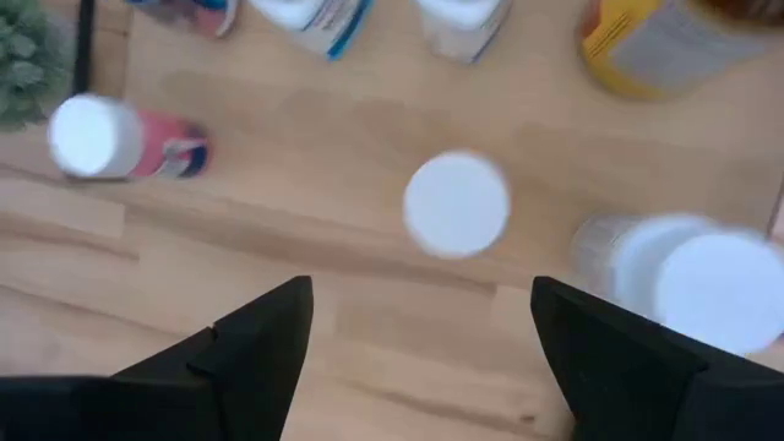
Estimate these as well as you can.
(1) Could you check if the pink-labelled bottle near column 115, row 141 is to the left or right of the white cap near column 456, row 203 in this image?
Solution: left
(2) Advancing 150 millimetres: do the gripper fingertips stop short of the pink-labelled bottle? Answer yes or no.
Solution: no
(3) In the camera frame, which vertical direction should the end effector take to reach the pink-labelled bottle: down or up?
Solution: up
